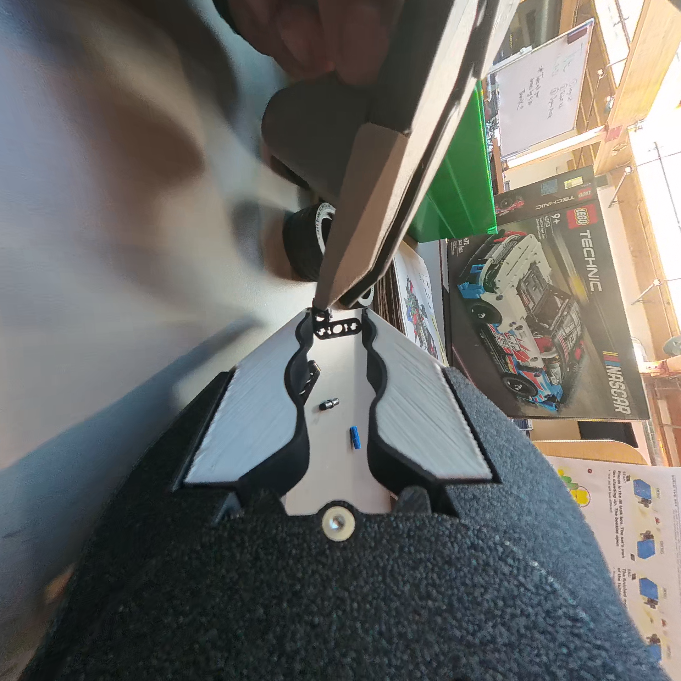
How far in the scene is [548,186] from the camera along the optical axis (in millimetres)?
550

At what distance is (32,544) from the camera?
0.070 meters

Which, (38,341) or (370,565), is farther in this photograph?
(38,341)

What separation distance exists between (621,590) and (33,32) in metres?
0.727

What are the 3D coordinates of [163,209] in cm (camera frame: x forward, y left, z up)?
(10.7, 6.6, 4.9)

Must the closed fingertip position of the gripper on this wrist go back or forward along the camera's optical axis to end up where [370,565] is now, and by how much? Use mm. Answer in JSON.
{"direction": "back", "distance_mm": 106}

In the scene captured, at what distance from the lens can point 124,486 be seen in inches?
2.39

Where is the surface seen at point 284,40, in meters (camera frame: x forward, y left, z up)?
(0.109, 0.021, 0.114)

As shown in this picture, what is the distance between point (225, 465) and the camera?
0.214 feet

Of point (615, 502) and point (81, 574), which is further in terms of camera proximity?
point (615, 502)

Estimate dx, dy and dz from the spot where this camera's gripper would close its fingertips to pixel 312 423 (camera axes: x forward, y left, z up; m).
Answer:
(0.018, 0.016, -0.064)

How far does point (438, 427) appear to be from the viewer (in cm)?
7.5

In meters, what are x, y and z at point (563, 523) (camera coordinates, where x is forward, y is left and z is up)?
(0.056, -0.043, -0.036)

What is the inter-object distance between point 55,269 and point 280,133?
0.083 meters

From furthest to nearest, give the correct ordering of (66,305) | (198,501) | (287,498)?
1. (287,498)
2. (66,305)
3. (198,501)

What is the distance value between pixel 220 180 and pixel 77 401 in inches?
4.14

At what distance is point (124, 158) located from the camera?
0.097 m

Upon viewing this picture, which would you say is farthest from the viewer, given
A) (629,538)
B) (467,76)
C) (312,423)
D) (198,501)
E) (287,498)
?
(629,538)

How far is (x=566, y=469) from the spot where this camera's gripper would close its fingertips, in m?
0.481

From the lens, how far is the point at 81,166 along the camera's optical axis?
8.7 centimetres

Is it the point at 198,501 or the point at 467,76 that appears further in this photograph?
the point at 467,76

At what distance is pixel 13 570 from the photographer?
0.221 ft

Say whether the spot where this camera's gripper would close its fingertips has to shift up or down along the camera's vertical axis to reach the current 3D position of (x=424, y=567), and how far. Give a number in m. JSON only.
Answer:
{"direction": "down", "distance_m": 0.051}

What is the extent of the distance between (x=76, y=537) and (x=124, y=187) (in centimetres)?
10.7

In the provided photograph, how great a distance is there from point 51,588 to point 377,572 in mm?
87

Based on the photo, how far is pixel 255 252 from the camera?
0.476ft

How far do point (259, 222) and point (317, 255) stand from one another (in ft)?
0.112
